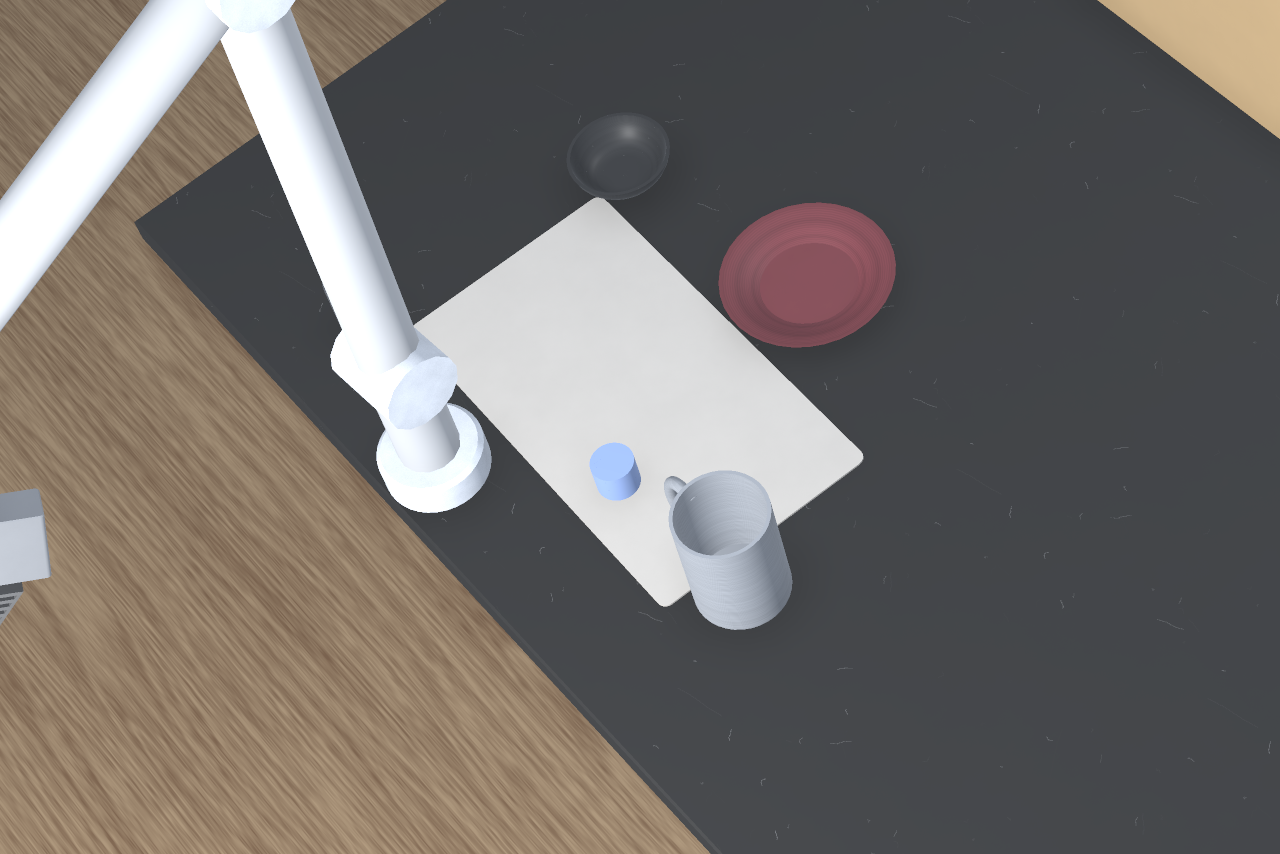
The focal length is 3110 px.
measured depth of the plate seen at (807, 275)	2.6 m
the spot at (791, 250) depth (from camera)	2.6 m
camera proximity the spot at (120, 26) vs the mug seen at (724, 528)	The mug seen at (724, 528)
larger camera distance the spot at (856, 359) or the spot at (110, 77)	The spot at (856, 359)
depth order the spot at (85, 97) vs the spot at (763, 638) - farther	The spot at (763, 638)
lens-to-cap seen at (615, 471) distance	2.5 m
